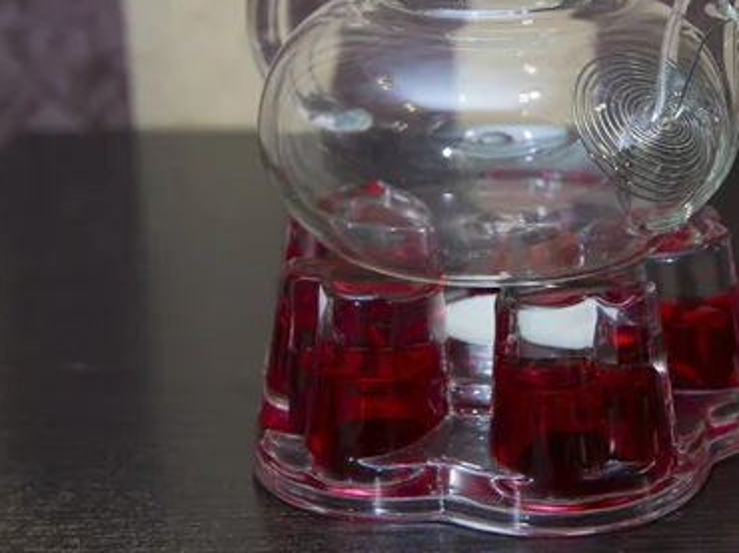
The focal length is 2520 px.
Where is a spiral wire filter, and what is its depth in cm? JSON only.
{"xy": [636, 128], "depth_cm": 63.1}
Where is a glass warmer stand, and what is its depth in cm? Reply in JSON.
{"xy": [510, 392], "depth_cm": 62.6}
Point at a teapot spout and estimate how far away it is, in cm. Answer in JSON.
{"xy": [676, 96], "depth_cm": 63.4}
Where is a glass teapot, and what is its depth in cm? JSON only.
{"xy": [496, 78], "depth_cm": 63.3}
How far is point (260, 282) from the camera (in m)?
0.80
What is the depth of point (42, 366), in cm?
72.8
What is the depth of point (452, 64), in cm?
63.9
